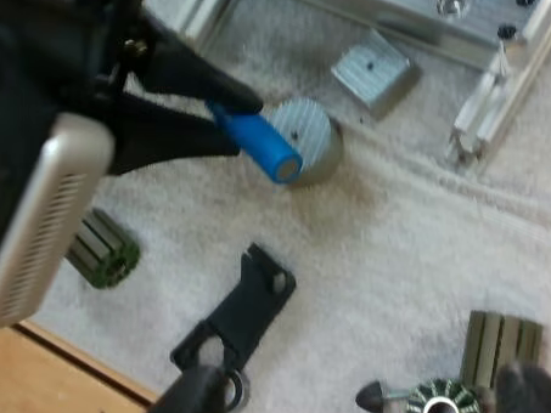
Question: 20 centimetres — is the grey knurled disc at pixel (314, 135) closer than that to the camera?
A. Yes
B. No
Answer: B

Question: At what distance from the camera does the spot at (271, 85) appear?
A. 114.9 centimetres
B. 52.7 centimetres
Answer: B

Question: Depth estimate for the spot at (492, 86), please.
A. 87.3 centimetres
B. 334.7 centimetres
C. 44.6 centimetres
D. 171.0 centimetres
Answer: C

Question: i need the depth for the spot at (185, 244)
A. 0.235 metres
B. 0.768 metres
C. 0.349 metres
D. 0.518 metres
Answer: D

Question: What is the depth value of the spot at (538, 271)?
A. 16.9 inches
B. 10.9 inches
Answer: A

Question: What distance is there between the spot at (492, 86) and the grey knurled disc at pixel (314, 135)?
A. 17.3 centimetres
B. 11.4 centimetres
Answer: B

